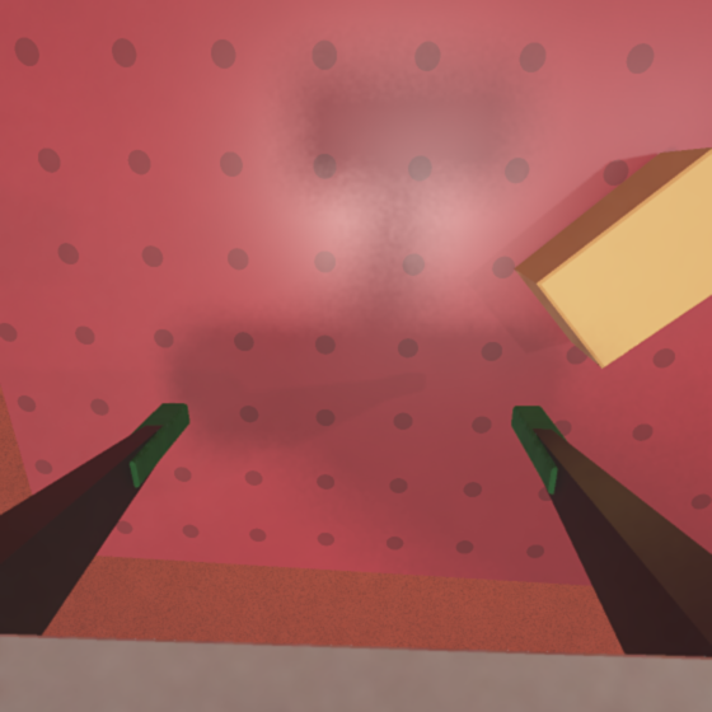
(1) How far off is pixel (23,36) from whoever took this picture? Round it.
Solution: 0.16 meters.
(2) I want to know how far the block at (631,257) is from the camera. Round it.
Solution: 0.15 meters.
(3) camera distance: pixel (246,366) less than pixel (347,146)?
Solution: No.
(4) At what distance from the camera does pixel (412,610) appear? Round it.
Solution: 1.22 meters.
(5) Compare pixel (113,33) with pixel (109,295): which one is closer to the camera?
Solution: Pixel (113,33).
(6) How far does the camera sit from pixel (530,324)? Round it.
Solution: 0.19 meters.
